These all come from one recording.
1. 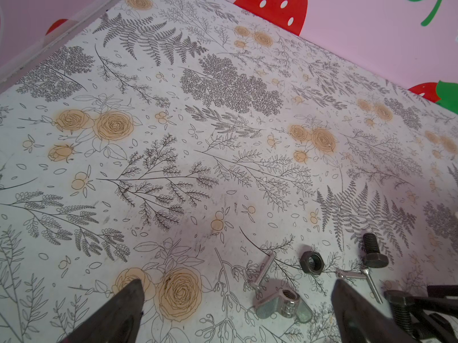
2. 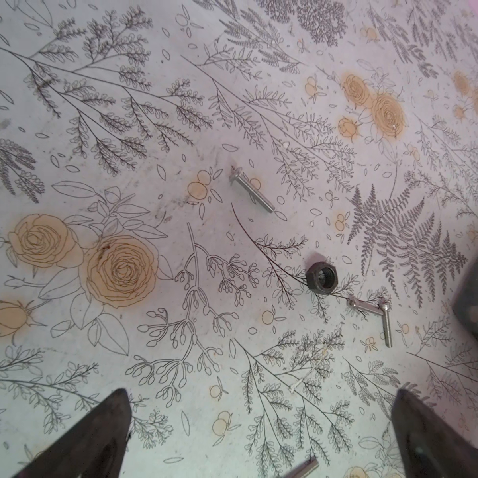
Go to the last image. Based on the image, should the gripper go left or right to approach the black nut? Right.
